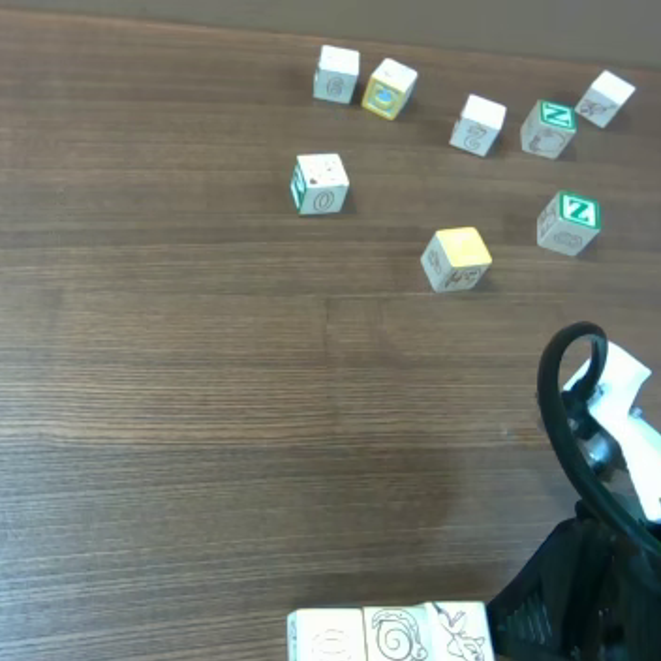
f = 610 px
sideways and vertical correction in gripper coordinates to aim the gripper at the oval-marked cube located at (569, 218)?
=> 21.0 cm right and 3.8 cm down
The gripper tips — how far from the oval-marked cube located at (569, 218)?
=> about 40.8 cm
